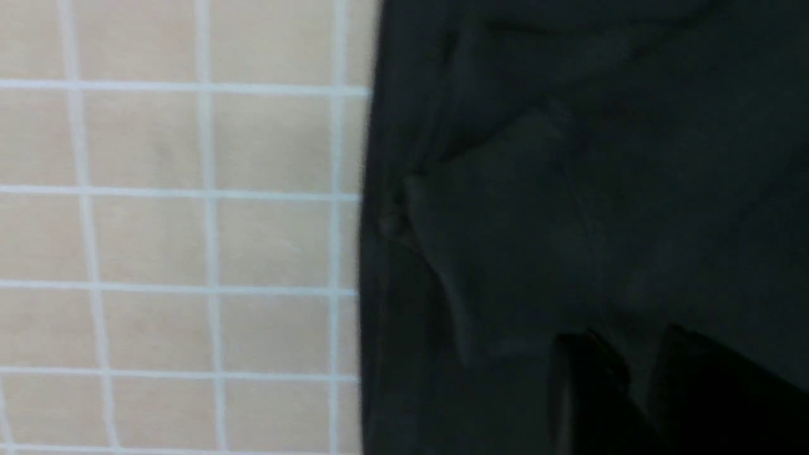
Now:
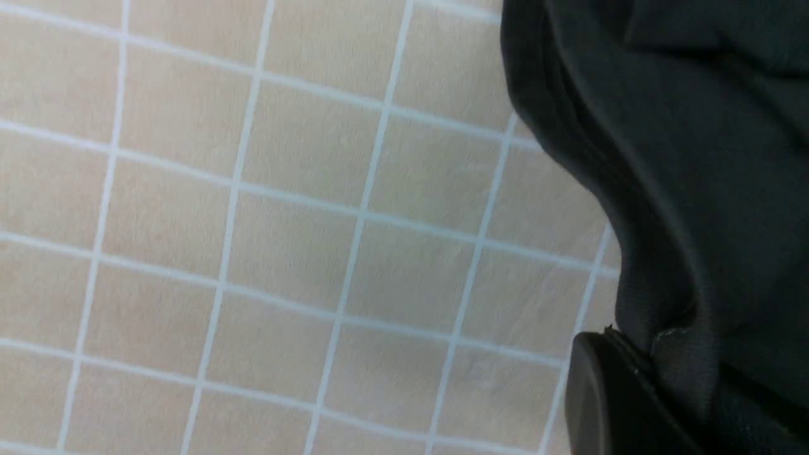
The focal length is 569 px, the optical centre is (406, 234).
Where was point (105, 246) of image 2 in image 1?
out of view
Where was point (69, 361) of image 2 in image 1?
out of view
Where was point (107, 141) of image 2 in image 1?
out of view
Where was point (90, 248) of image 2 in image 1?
out of view
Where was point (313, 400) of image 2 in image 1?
out of view
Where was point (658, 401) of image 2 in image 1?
on the gripper
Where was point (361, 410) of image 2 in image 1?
out of view
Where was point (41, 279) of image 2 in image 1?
out of view
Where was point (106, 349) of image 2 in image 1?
out of view
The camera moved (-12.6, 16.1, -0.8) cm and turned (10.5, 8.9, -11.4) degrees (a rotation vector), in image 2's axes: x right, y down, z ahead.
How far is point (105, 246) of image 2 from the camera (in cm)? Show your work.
Same point in image 1: out of view, so can't triangulate
Depth ≈ 22.3 cm
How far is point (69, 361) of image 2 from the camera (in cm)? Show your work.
Same point in image 1: out of view, so can't triangulate
Depth ≈ 22.8 cm
